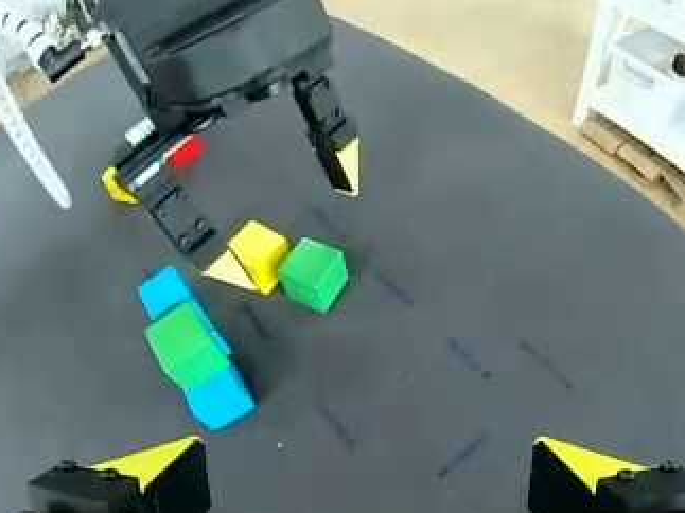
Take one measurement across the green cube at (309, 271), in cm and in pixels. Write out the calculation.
True span ≈ 3.8 cm
Edges: (287, 260), (342, 288)
Apparent span = √((342 - 287)² + (288 - 260)²) = 62 px
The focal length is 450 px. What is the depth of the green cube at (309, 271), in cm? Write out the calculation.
Depth = focal length × true span / apparent span = 450 × 3.8 / 62 = 27.6 cm
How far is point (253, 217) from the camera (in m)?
0.332
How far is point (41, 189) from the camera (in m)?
0.382
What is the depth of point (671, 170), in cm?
129.8
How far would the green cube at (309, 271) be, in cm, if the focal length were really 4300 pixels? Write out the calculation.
Depth = focal length × true span / apparent span = 4300 × 3.8 / 62 = 263.5 cm
